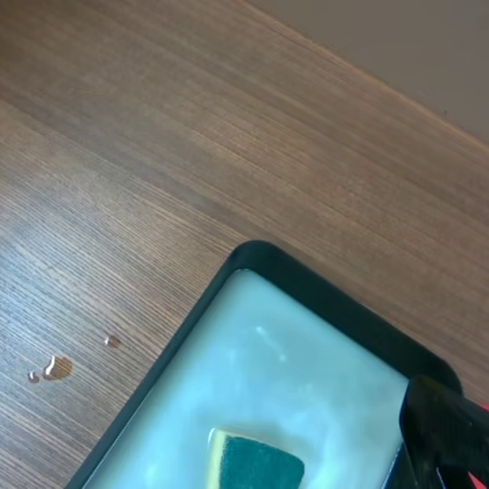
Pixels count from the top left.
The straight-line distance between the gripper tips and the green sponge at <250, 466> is 21 cm.
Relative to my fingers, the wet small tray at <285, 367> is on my right.
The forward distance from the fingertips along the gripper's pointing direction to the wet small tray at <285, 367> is 18 cm.
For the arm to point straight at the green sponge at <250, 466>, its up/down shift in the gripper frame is 17 cm down.
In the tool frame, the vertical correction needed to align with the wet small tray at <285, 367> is 15 cm down.
